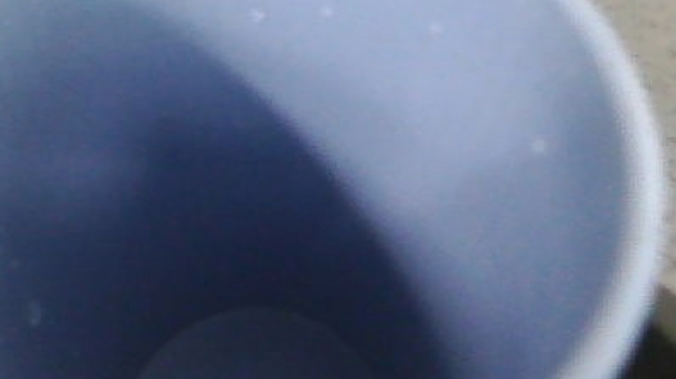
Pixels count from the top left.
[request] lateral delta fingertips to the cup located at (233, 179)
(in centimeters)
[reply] 0.5 cm to the left
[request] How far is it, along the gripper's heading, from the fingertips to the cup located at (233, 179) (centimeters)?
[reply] 2.2 cm
